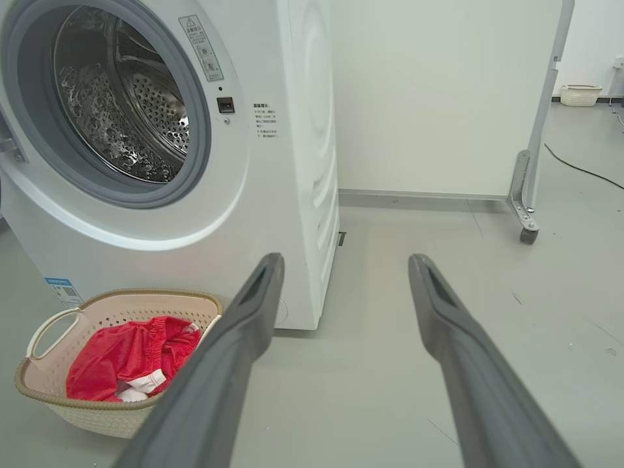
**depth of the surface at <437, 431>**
Its depth is about 47.6 cm.

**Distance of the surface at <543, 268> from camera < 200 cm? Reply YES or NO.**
YES

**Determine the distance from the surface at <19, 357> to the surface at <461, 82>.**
It's about 119.9 cm.

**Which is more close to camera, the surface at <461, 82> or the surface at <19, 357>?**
The surface at <19, 357> is nearer the lens.

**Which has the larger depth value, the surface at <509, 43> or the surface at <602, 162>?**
The surface at <602, 162> is farther.

